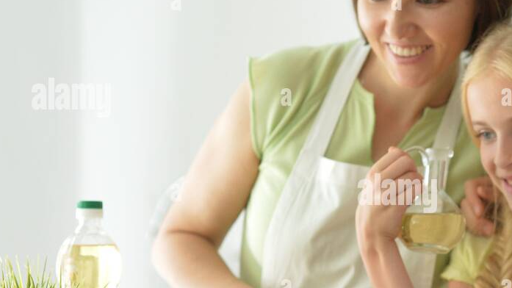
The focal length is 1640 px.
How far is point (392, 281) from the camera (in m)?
2.290
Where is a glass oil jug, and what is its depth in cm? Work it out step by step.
Location: (433, 208)
Endpoints: (431, 251), (435, 148)
Size in pixels = sqrt((435 - 431)^2 + (251 - 148)^2) = 103 px
Actual size ≈ 14.1 cm
Distance from the camera = focal length * actual size / size in pixels = 1640 * 14.1 / 103 = 224.5 cm
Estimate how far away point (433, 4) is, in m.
2.385
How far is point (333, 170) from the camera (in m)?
2.507
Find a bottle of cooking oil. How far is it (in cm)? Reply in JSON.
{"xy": [92, 273], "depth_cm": 204.5}
